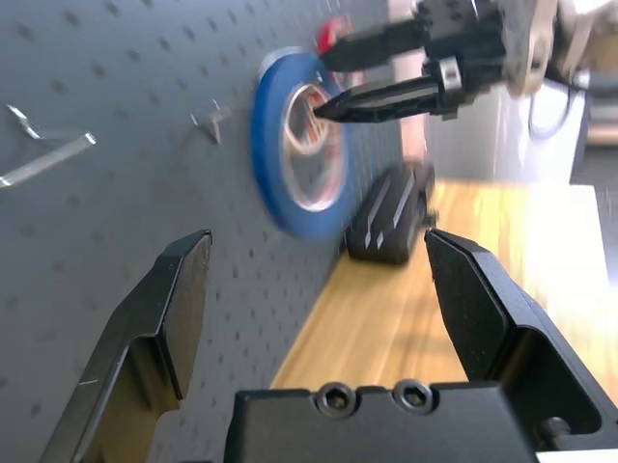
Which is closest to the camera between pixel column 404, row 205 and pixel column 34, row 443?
pixel column 34, row 443

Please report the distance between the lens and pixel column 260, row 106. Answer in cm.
32.7

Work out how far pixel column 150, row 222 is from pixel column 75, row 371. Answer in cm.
9.4

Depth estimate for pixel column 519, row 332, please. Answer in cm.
8.1

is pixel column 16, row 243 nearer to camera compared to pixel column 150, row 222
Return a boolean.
True

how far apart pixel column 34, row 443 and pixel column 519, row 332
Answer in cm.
22.3

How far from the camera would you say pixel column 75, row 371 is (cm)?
20.0

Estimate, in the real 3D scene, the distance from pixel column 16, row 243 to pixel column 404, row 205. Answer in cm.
47.6

